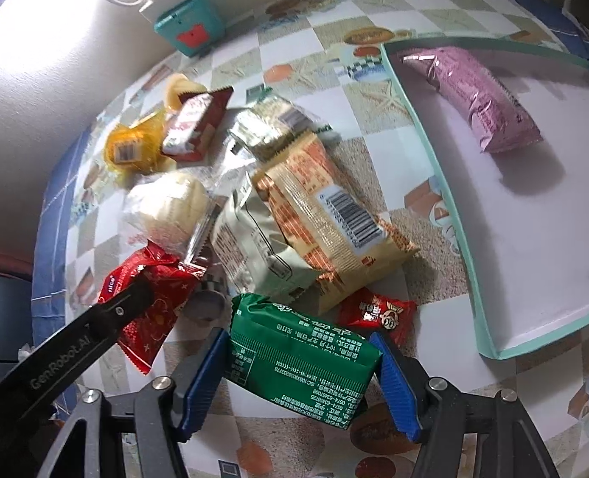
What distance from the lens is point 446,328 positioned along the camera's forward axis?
0.128 metres

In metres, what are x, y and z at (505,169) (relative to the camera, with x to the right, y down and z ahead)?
(0.144, -0.052, 0.131)

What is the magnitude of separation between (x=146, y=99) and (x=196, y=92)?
7.16 inches

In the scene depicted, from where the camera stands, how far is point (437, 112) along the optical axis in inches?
6.18

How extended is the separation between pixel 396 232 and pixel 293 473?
17.8 centimetres

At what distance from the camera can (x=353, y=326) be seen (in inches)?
5.31

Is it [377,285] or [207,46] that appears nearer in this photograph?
[377,285]

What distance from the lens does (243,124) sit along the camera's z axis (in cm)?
18.8

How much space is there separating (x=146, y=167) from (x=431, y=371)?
1.015 ft

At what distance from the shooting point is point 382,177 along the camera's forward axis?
0.536ft

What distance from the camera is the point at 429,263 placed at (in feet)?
0.463

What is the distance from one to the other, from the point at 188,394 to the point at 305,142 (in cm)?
15.7

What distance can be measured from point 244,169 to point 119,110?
357mm

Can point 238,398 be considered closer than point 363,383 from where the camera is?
No

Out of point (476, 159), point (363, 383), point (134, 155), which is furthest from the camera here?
point (134, 155)

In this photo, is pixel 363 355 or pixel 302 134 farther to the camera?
pixel 302 134

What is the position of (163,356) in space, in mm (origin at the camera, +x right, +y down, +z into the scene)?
(-114, 99, 189)

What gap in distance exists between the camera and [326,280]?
0.132 meters

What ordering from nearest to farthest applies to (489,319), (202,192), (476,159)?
(489,319), (476,159), (202,192)

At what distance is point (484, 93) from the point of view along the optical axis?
4.40 inches

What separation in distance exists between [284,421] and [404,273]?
4.92 inches

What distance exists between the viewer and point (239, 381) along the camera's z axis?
0.328 ft

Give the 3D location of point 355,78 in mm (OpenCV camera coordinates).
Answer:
(52, -141, 191)
